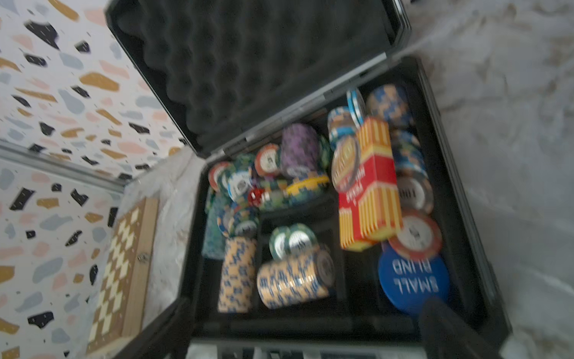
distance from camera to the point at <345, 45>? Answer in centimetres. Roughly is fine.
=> 25 centimetres
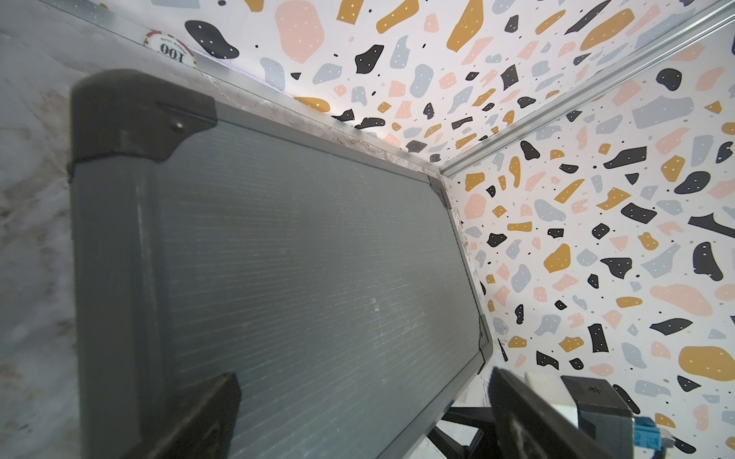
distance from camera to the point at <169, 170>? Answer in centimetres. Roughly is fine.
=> 10 centimetres
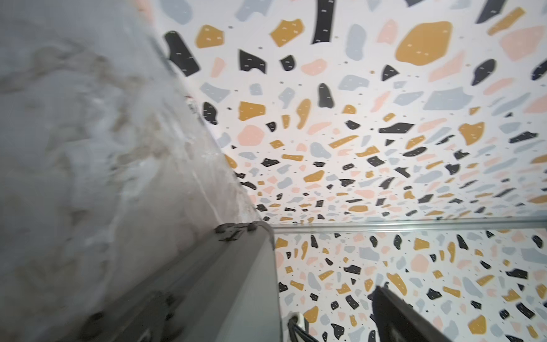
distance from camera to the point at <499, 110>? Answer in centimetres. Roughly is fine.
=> 36 centimetres
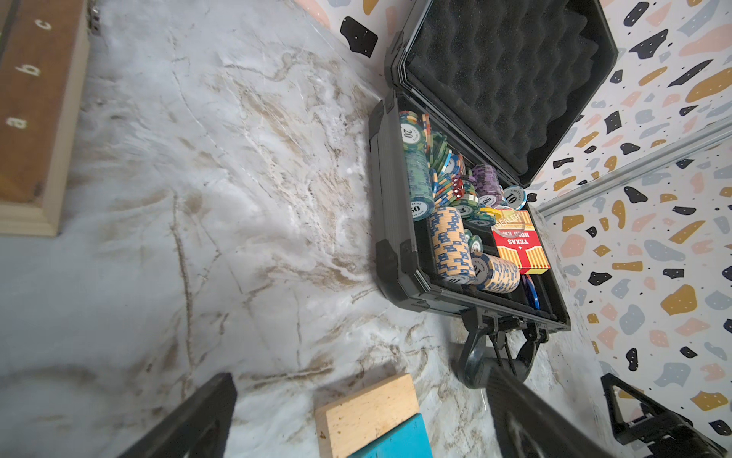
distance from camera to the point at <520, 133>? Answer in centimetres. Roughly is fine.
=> 40 centimetres
